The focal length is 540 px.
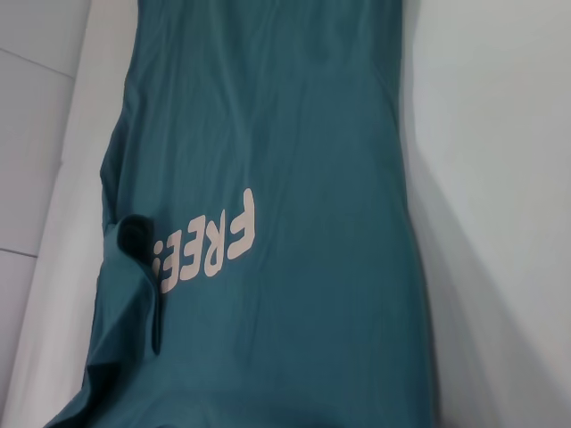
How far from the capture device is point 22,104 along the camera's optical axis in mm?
1043

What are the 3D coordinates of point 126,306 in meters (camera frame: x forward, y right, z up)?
(0.467, -0.141, -0.078)

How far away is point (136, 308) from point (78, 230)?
1.200 feet

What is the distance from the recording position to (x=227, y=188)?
0.416 m

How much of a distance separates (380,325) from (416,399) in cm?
3.7

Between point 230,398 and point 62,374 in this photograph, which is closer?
point 230,398

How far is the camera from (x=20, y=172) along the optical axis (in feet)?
3.303

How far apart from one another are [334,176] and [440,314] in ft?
0.345

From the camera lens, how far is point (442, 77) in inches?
10.79

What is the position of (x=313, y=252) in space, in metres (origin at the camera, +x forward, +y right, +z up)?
(0.307, 0.013, -0.021)

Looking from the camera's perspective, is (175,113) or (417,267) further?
(175,113)

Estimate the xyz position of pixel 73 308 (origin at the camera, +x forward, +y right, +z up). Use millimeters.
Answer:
(703, -279, -120)

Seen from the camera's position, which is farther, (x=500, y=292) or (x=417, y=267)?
(x=417, y=267)

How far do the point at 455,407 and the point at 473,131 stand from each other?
0.122 m

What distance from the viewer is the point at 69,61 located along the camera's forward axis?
1.129 meters

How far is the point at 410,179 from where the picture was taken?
274 mm

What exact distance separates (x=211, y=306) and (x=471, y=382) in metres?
0.211

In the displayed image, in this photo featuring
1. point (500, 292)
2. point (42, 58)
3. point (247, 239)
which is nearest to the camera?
point (500, 292)

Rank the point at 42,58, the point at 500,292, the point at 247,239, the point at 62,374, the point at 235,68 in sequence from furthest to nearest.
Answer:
the point at 42,58
the point at 62,374
the point at 235,68
the point at 247,239
the point at 500,292

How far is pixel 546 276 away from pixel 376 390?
0.299ft

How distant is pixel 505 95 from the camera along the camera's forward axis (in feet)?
0.796

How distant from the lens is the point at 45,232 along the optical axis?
98.1 centimetres

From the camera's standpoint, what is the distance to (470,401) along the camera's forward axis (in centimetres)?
21.8
